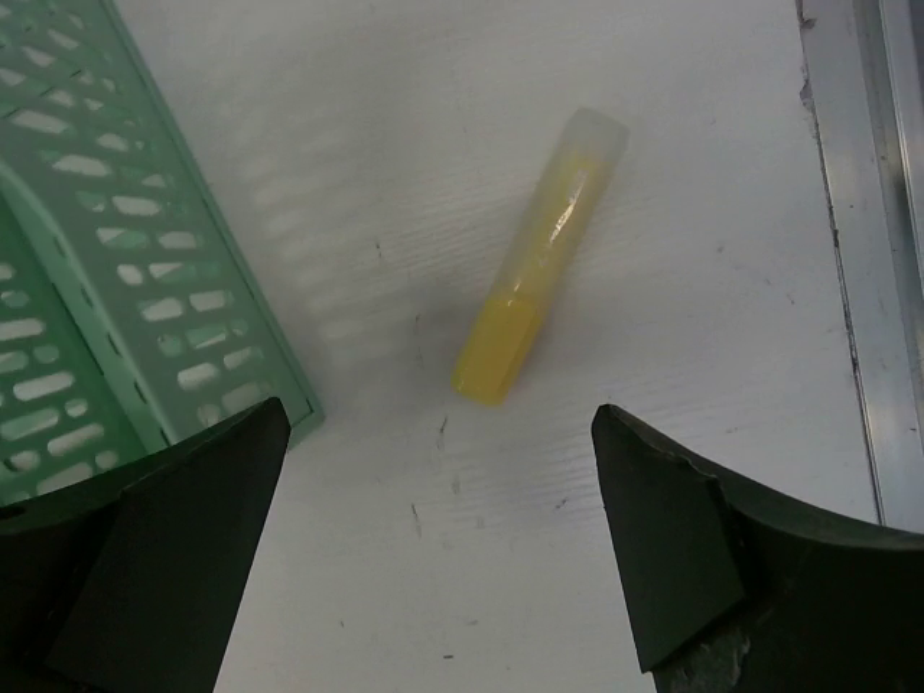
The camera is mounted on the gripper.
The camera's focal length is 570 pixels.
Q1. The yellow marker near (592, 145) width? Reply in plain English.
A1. The physical width of the yellow marker near (592, 145) comes out to 22 mm.

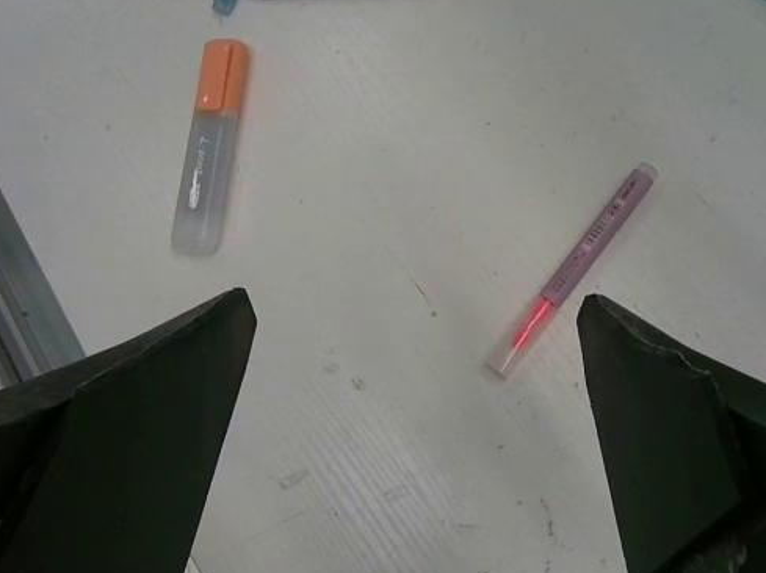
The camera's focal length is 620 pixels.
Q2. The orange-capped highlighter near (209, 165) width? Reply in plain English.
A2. The physical width of the orange-capped highlighter near (209, 165) comes out to 24 mm.

